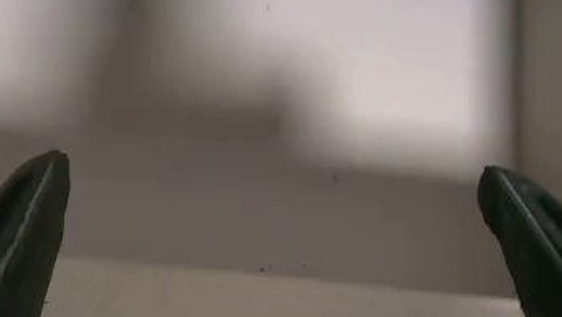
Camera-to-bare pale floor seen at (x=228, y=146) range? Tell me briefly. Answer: 11.5 inches from the camera.
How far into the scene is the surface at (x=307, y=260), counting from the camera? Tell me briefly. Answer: Around 11.2 inches.
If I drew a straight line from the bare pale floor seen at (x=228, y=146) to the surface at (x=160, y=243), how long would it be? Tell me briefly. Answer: About 2.5 inches apart.
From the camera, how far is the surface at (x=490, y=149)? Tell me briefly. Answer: Around 12.1 inches.
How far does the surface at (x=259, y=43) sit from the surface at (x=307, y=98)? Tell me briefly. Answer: Somewhere around 1.6 inches.
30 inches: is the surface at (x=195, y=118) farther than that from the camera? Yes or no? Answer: No
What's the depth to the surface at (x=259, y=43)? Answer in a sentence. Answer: It's roughly 11.9 inches from the lens.
